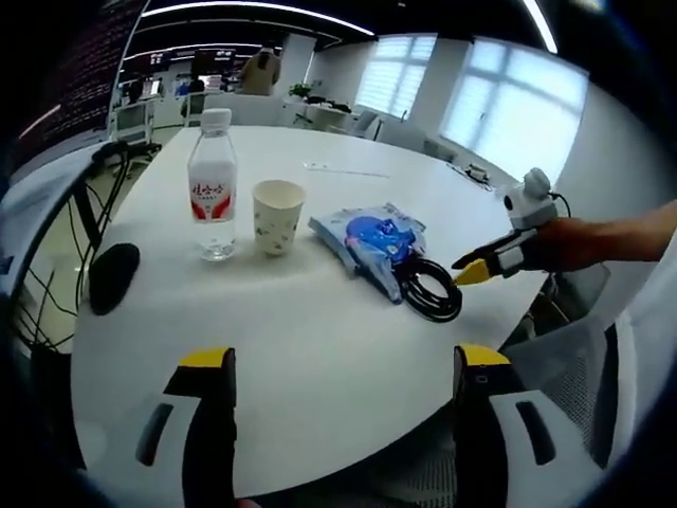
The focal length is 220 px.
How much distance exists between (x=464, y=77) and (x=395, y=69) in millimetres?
1543

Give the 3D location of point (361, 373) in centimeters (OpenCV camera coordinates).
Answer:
(1.5, 11.4, 19.0)

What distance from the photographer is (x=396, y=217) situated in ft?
1.398

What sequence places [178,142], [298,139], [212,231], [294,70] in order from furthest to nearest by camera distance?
[294,70], [298,139], [178,142], [212,231]

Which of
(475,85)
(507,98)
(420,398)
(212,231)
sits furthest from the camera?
(475,85)

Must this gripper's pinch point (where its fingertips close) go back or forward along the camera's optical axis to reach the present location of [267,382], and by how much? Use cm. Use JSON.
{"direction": "forward", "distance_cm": 3.5}

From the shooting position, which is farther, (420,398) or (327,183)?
(327,183)

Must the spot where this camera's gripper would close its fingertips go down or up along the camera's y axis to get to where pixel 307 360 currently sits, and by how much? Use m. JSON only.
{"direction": "down", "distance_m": 0.049}

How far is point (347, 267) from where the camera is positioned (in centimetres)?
28.4

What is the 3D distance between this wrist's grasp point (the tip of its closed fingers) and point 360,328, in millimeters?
113

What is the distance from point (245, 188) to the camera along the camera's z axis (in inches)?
15.55

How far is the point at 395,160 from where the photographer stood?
948 mm

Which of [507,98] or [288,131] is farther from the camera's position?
[507,98]

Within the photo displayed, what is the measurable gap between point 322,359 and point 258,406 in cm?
7.6

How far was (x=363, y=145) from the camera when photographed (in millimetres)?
1028

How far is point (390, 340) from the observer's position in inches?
9.00

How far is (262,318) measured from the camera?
0.207 m

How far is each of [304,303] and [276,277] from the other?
0.153 ft

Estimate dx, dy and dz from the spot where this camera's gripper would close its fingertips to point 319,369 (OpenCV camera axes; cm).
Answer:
(-2.0, 5.6, 5.8)

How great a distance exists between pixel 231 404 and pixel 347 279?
0.226 meters

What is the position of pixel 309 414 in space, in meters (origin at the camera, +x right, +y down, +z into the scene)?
(-0.029, 0.133, 0.147)

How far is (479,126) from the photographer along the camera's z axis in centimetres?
209.8

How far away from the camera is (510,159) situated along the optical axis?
1883 mm

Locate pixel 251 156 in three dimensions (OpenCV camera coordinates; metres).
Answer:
(-0.262, -0.269, 0.544)

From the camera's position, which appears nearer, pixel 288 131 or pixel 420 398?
pixel 420 398

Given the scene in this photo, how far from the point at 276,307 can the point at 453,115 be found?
3.258 m

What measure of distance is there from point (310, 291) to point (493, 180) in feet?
8.980
